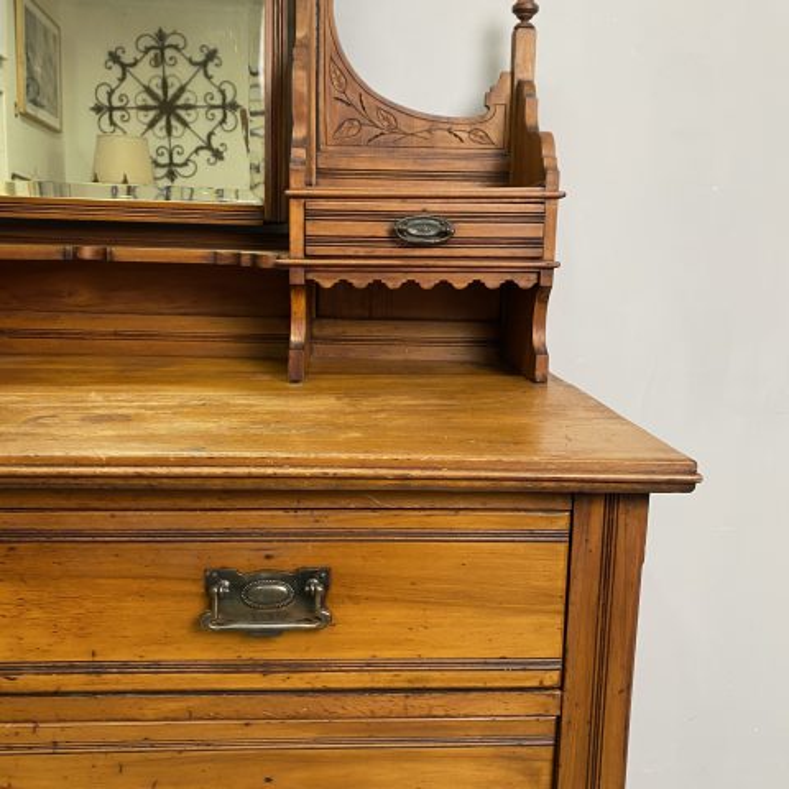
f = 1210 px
Query: How long is it, the drop handle located at (267,602)?
Result: about 0.092 meters
Query: Compute the depth of the drop handle located at (267,602) in camera coordinates.
Result: about 0.964 meters
